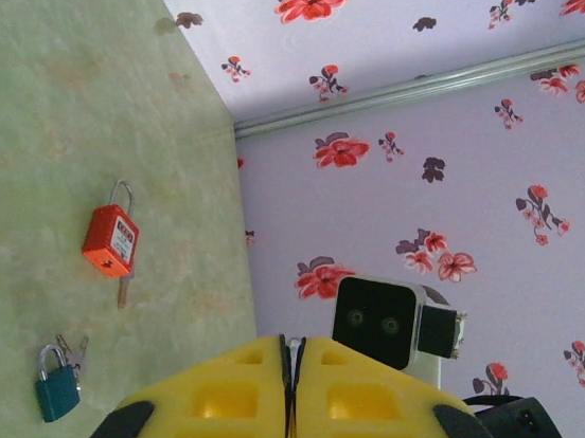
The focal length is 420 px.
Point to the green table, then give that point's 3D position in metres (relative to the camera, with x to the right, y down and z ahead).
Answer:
(45, 110), at (-0.182, -0.080, 0.299)

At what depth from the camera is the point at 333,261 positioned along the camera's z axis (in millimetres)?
818

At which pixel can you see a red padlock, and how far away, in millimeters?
(110,242), 316 millimeters

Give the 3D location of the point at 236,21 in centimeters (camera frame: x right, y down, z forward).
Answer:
(-9.1, -32.1, 66.3)

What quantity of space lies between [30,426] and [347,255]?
0.636 m

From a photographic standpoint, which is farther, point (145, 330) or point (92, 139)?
point (145, 330)

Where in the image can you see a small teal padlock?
(55, 391)

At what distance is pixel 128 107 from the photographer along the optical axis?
1.410ft

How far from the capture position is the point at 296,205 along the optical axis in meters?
0.866

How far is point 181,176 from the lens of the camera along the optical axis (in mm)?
540

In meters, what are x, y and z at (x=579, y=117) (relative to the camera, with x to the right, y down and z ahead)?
(0.566, -0.200, 0.816)

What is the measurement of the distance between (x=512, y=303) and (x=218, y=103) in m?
0.659

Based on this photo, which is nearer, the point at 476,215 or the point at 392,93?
the point at 476,215

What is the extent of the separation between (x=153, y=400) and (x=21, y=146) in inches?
10.60

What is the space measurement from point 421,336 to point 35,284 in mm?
232

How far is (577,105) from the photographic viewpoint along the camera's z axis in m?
0.824

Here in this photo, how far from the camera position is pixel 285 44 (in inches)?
28.61

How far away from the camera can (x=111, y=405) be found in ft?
1.021

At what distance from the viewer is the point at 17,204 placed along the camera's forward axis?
25.7cm

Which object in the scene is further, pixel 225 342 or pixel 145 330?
pixel 225 342
